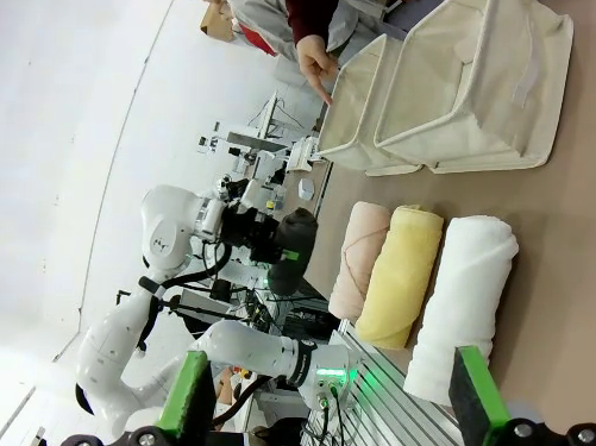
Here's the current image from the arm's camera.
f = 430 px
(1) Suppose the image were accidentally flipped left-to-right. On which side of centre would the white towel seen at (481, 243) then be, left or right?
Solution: left
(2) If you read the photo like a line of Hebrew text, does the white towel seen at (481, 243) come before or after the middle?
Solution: before
